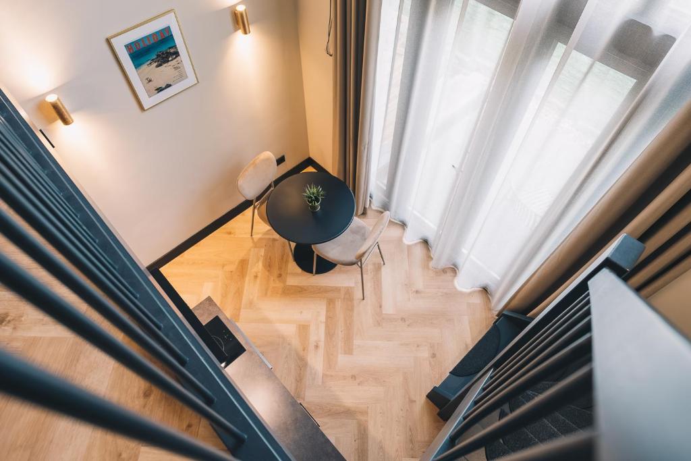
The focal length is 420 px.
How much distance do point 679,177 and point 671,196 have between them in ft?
0.29

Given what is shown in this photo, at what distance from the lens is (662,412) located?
0.37m

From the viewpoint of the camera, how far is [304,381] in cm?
308

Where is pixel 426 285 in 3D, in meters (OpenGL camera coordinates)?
(0.68, -0.47, -3.53)

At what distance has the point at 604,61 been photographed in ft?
5.92

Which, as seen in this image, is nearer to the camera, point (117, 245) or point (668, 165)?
point (117, 245)

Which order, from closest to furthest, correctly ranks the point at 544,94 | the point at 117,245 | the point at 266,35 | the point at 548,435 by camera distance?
the point at 117,245 → the point at 548,435 → the point at 544,94 → the point at 266,35

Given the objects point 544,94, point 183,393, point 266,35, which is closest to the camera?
point 183,393

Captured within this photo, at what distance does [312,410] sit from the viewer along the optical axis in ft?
9.72

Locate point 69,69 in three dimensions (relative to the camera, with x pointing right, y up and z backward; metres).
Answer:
(-1.53, 0.89, -2.33)

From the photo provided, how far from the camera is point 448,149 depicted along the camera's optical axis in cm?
295

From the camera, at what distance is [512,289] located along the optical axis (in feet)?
10.1

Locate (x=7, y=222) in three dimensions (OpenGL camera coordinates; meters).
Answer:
(-0.37, 0.01, -0.46)

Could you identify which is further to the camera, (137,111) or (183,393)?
(137,111)

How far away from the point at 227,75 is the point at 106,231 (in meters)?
2.21

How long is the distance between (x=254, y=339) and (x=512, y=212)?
2101mm

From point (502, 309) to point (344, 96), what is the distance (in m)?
1.96

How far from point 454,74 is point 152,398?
2317mm

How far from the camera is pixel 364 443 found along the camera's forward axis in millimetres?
2840

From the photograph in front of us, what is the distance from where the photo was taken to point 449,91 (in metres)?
2.63

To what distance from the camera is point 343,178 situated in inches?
150

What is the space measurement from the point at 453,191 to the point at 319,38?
155 cm

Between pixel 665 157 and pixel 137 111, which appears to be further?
pixel 137 111
